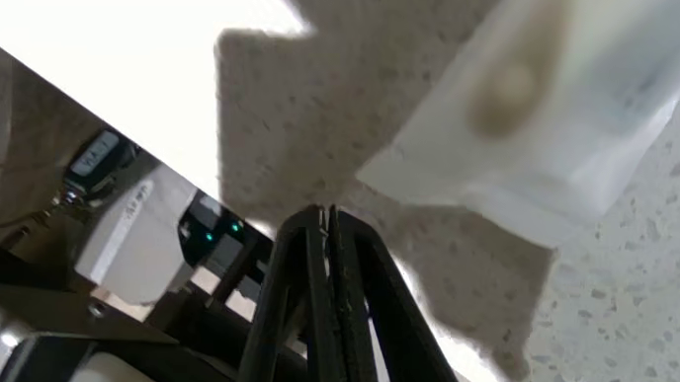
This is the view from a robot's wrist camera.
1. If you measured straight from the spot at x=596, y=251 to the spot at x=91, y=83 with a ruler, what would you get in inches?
5.7
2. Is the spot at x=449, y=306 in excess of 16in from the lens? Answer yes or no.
no
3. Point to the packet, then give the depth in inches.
x=563, y=73, 3.5in
